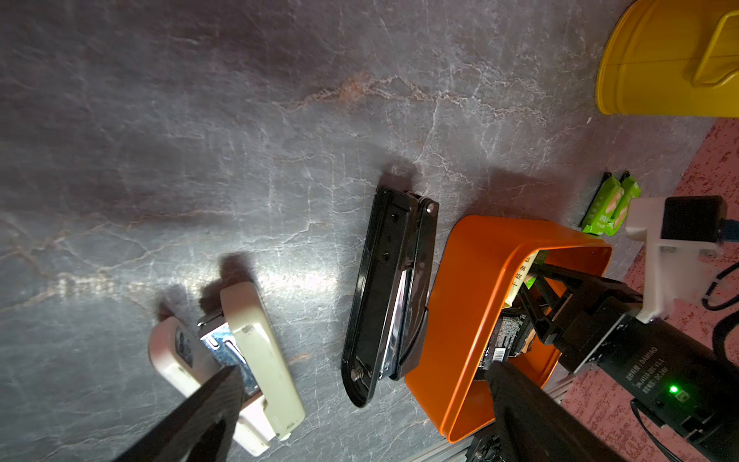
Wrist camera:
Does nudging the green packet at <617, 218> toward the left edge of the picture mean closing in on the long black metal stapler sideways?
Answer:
yes
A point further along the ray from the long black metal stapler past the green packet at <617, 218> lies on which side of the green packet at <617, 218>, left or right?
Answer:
right
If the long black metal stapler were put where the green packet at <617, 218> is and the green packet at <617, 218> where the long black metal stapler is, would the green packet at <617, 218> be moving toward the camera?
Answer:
yes
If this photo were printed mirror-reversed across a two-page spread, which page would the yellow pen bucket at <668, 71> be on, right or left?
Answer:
left
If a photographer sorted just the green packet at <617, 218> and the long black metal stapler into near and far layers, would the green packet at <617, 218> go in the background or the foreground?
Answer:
the background
